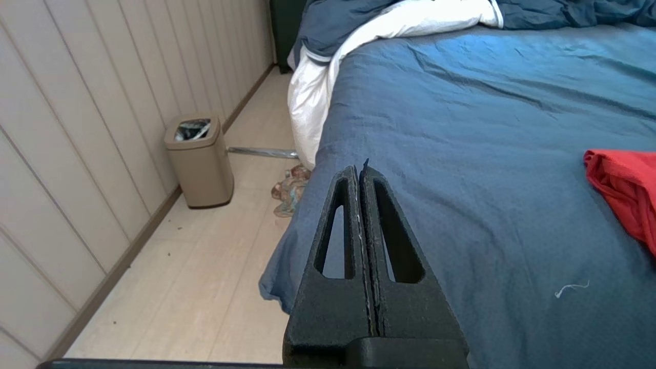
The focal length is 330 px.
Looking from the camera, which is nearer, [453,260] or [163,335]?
[453,260]

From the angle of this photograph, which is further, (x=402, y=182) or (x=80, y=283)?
(x=80, y=283)

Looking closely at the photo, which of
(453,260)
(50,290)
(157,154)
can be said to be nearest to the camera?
(453,260)

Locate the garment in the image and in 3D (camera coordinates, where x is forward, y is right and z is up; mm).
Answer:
[628,191], at (367, 331, -2)

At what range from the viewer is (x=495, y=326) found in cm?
36.7

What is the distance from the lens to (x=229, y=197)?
1.107 m

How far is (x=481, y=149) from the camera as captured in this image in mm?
442

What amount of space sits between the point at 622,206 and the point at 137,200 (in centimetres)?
103.5

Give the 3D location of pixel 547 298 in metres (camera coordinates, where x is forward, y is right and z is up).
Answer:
(0.342, 0.225, -0.112)

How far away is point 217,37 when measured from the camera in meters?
1.351

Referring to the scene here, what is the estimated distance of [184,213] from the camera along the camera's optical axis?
106.8cm

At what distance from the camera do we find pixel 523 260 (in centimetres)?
34.7

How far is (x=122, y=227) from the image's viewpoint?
35.15 inches

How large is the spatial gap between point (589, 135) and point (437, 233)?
0.309 m

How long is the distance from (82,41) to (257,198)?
613 mm

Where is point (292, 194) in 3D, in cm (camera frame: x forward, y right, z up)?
(110.6, -12.0, -1.5)

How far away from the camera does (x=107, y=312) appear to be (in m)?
0.802

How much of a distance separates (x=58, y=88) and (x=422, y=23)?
0.847 meters
